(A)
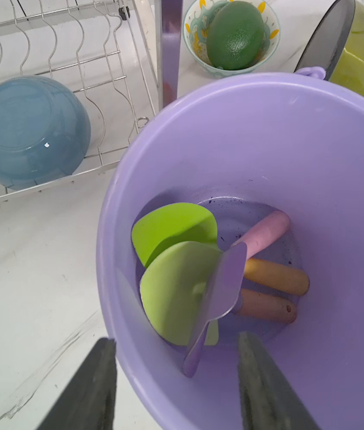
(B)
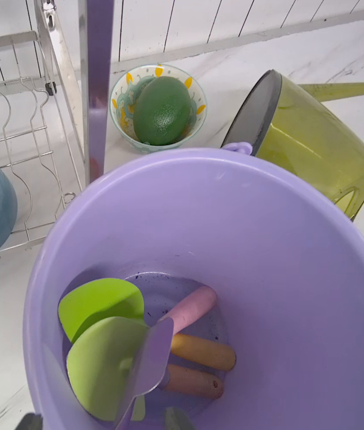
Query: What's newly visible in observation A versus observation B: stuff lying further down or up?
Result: down
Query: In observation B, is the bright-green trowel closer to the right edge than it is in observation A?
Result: no
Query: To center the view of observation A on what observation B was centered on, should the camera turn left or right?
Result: right
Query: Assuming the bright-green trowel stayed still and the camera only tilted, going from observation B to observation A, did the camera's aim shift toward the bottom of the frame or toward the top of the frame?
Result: toward the bottom of the frame
